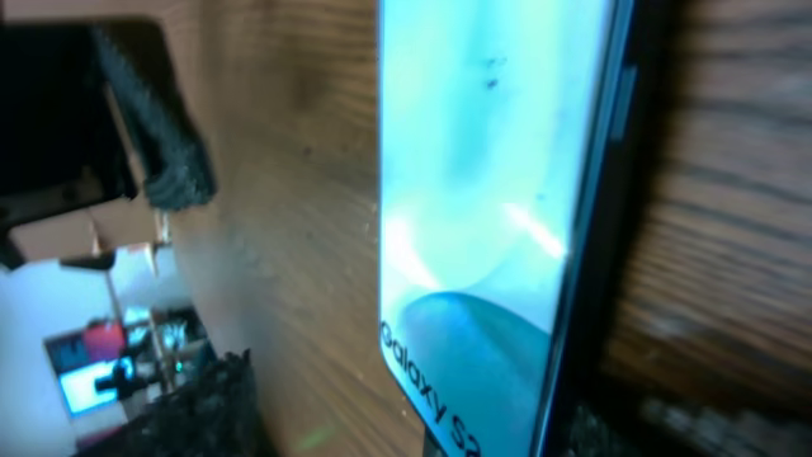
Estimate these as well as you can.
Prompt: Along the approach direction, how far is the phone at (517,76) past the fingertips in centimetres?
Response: The phone: 0.7cm.

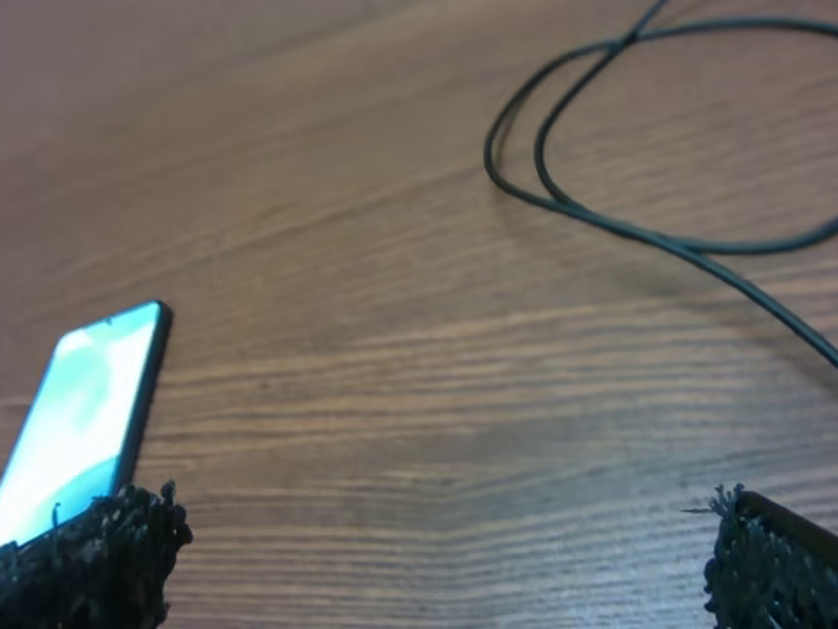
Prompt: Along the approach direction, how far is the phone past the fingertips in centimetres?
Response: The phone: 14.5cm.

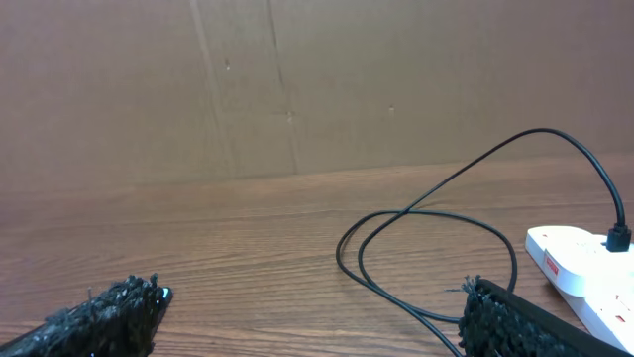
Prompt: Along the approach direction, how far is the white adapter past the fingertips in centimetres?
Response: The white adapter: 13.3cm.

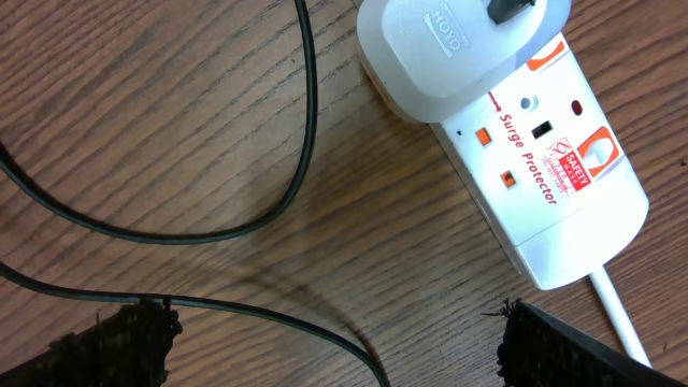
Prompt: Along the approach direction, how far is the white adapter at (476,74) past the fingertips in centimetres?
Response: The white adapter at (476,74): 4.7cm.

